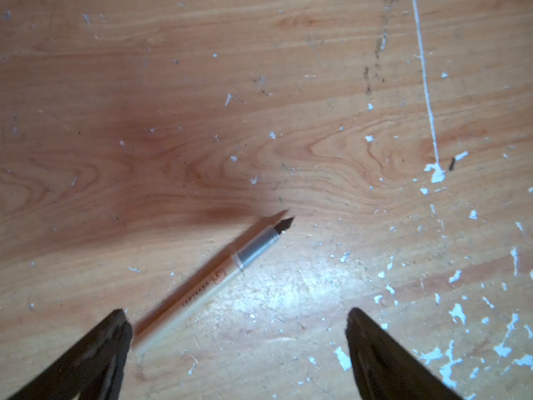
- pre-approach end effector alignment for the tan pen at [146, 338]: Left by 5.4 cm / down by 4.9 cm.
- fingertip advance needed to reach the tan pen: 2.3 cm.
